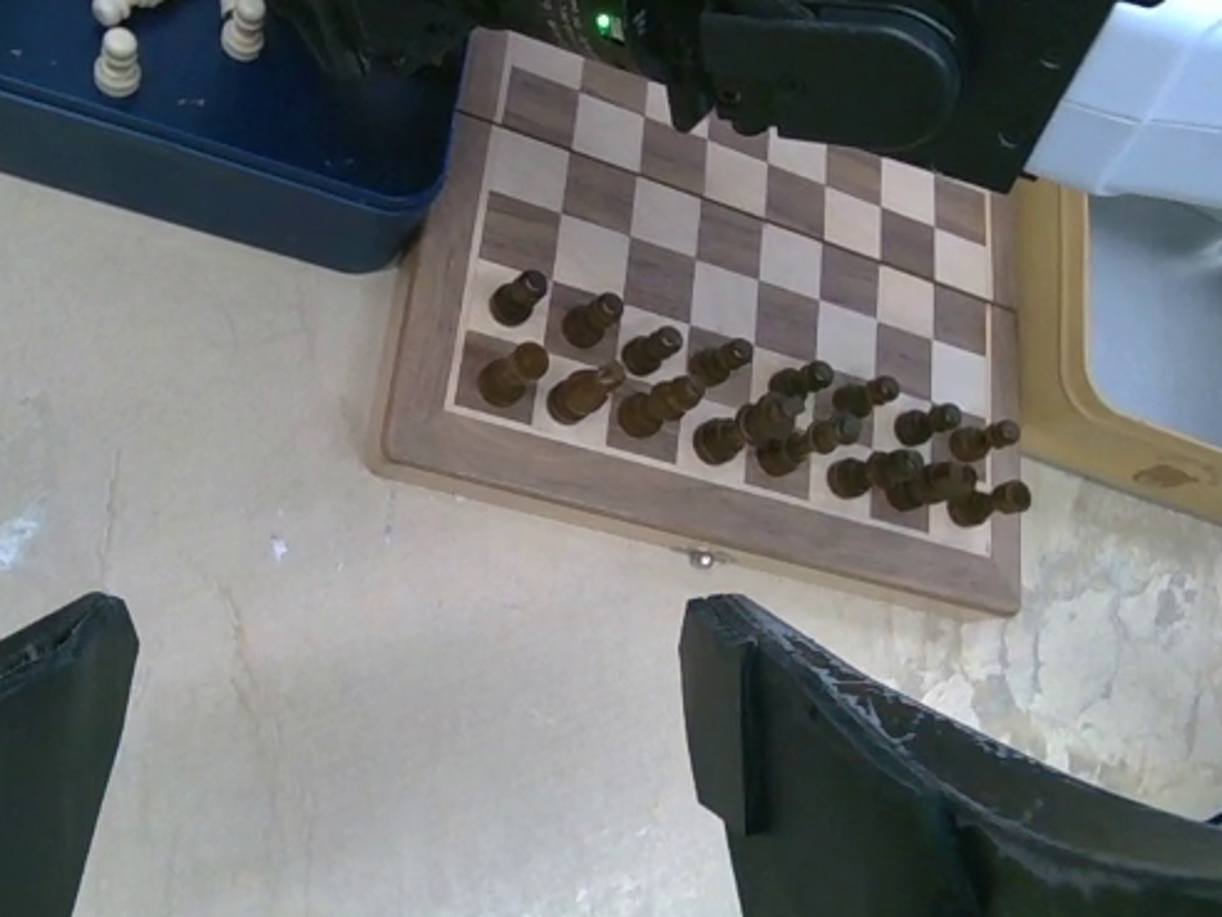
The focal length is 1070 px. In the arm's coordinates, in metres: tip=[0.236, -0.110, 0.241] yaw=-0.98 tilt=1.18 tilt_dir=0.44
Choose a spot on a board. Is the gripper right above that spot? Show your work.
Board: pixel (798, 247)
Spot straight below the gripper: (212, 718)
Offset right in the image ≈ 0.229 m
Offset up in the image ≈ 0.202 m
Image right, in the arm's axes = (cos(yaw), sin(yaw)) = (cos(-0.98), sin(-0.98)) = (0.557, -0.830)
Image up, in the arm's axes = (-sin(yaw), cos(yaw)) = (0.830, 0.557)
Move = offset right · image right + offset up · image up = 0.229 · (0.557, -0.830) + 0.202 · (0.830, 0.557) = (0.295, -0.078) m
Goal = tip + move = (0.236, -0.110) + (0.295, -0.078) = (0.531, -0.188) m
Distance to move = √(0.295² + (-0.078)²) = 0.305 m
Lined up (within 0.02 m)? 0.305 ≥ 0.02, so no
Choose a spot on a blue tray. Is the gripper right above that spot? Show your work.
Blue tray: pixel (252, 180)
Spot straight below the gripper: (212, 718)
Offset right in the image ≈ -0.008 m (measured parallel to the ground, though from here the point appears right of the landing spot)
Offset up in the image ≈ 0.170 m
Image right, in the arm's axes = (cos(yaw), sin(yaw)) = (cos(-0.98), sin(-0.98)) = (0.557, -0.830)
Image up, in the arm's axes = (-sin(yaw), cos(yaw)) = (0.830, 0.557)
Move = offset right · image right + offset up · image up = -0.008 · (0.557, -0.830) + 0.170 · (0.830, 0.557) = (0.137, 0.101) m
Goal = tip + move = (0.236, -0.110) + (0.137, 0.101) = (0.373, -0.009) m
Distance to move = √(0.137² + 0.101²) = 0.170 m
Lined up (within 0.02 m)? 0.170 ≥ 0.02, so no
